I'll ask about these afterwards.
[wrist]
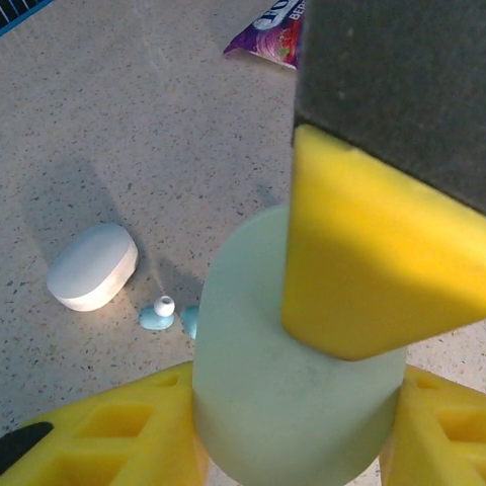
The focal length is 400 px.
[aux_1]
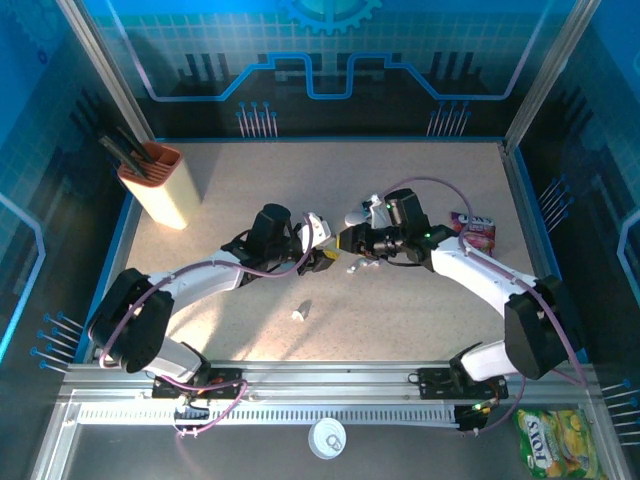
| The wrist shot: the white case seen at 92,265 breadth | 0.058 meters |
